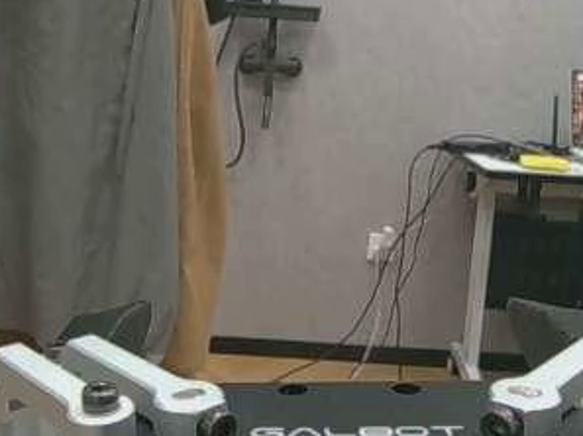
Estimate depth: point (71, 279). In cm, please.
Looking through the camera, point (71, 279) is about 103.4 centimeters away.
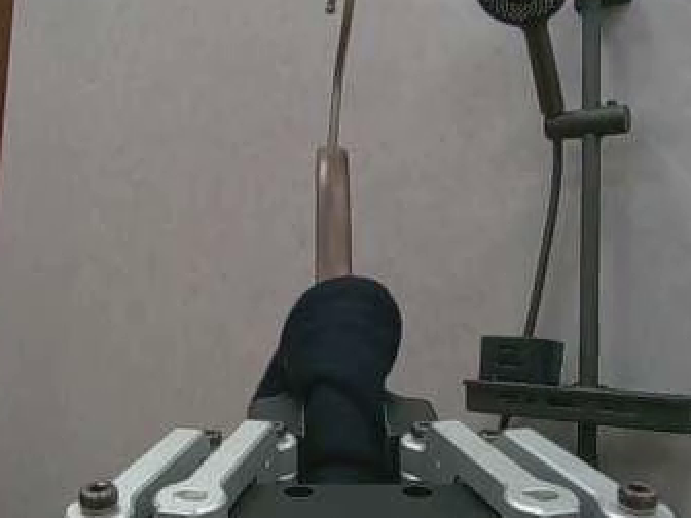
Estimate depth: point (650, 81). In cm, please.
Looking through the camera, point (650, 81) is about 109.3 centimeters away.
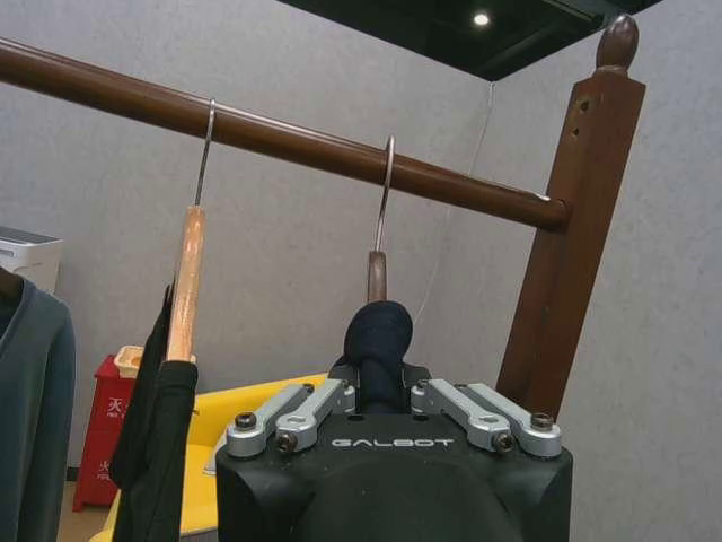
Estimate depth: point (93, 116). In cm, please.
Looking through the camera, point (93, 116) is about 118.9 centimeters away.
